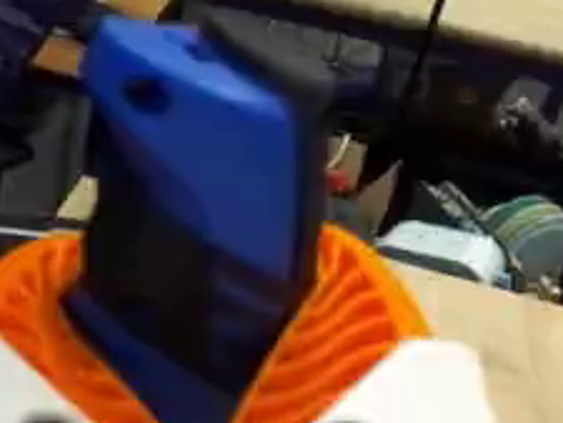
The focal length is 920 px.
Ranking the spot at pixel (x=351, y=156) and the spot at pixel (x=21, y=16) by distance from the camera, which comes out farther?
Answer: spot at pixel (x=351, y=156)
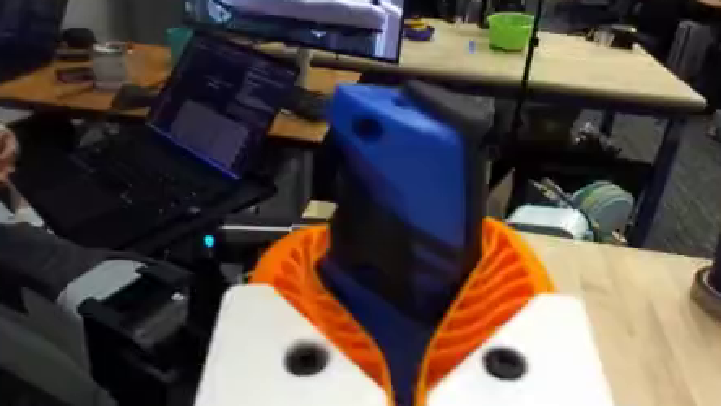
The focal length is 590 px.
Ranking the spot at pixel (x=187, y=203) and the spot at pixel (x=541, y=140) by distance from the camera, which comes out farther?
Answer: spot at pixel (x=541, y=140)
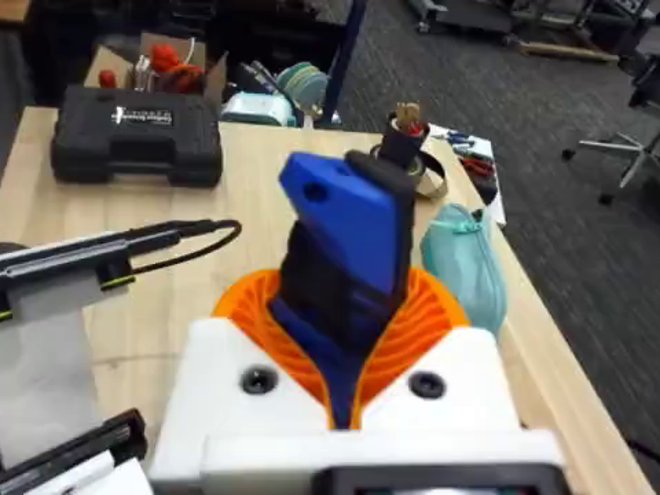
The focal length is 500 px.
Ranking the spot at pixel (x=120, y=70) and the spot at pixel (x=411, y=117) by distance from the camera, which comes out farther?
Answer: spot at pixel (x=120, y=70)
